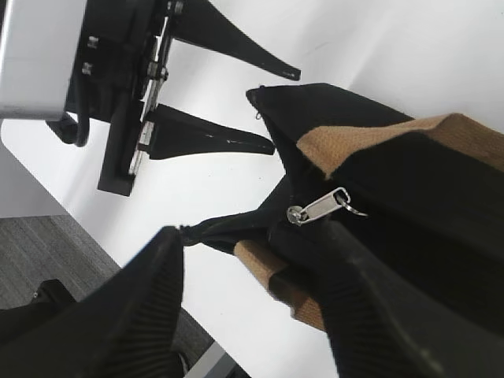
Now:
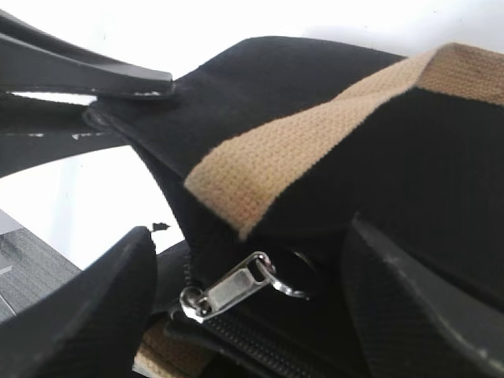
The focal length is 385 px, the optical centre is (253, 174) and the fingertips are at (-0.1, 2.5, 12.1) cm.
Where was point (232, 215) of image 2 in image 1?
[323, 163]
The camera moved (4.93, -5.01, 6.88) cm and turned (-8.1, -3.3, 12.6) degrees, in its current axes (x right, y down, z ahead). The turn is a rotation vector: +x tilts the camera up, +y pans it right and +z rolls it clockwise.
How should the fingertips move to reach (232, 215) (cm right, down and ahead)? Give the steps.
Match in image 1: (323, 163)
Lens distortion: small
With the camera's turn undone = (323, 163) rotated by (8.1, 3.3, -12.6) degrees = (337, 90)
Disparity in y = 90 − 215 = -125 px
Pixels from centre = 90 − 174 = -84 px
Depth = (focal length × move down − pixels from centre × move ahead) ÷ disparity = (385 × (-5.01) − (-84) × 6.88) ÷ (-125) = (-1928.85 − (-577.92)) ÷ (-125) = -1350.93 ÷ (-125) = 10.8 cm
Right of the camera = (x − centre x) × depth ÷ focal length = (232 − 253) × 10.8 ÷ 385 = -0.6 cm
Down from the camera = (y − centre y) × depth ÷ focal length = (215 − 174) × 10.8 ÷ 385 = 1.2 cm
From the fingertips = (right, down, depth) − fingertips = (-0.6, 1.2, 10.8) − (-0.1, 2.5, 12.1) = (-0.5, -1.3, -1.3) cm
Is that point where the fingertips would close? no
